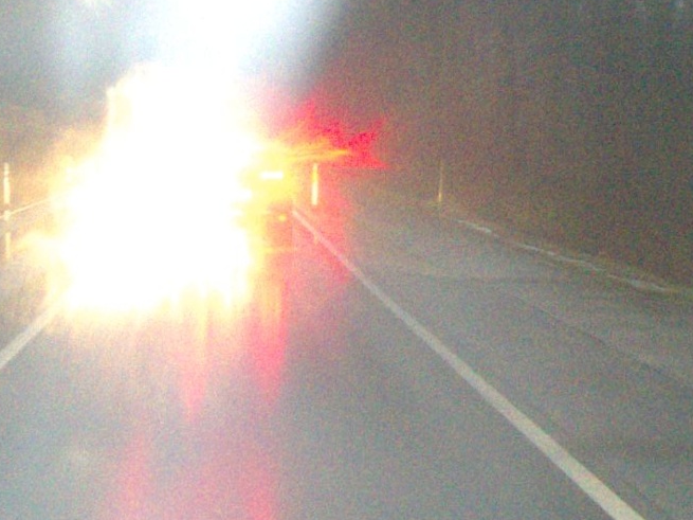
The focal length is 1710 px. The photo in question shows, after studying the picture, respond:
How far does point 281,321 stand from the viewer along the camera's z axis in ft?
79.2

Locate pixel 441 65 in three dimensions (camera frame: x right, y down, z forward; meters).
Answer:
(3.48, -6.77, 62.23)

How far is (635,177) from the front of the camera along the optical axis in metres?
39.3

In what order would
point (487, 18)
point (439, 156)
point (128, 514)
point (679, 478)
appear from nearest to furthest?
point (128, 514) → point (679, 478) → point (487, 18) → point (439, 156)

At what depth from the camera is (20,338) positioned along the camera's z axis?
536 inches

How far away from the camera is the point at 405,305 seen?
1712 cm

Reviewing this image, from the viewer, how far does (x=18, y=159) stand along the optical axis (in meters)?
45.1

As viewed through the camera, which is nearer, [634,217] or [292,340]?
[292,340]

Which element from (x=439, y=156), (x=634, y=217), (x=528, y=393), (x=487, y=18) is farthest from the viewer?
(x=439, y=156)

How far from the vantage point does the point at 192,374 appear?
24.0 metres

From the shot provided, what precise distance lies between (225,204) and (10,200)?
73.8ft

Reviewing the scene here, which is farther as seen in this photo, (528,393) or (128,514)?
(528,393)

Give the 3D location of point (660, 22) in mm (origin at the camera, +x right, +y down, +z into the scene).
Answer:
(6600, -4754, 36109)

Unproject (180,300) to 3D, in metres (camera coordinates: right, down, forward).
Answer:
(-2.32, 0.54, 23.87)

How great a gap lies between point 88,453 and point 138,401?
7.06 feet

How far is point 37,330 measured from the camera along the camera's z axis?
45.7ft

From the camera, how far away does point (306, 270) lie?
24032 millimetres

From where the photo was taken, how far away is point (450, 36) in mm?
61928

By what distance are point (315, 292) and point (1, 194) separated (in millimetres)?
22848

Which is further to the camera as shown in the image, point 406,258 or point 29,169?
point 29,169

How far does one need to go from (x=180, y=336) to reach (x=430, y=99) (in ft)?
129

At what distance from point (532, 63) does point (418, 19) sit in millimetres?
11841

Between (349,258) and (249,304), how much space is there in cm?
155
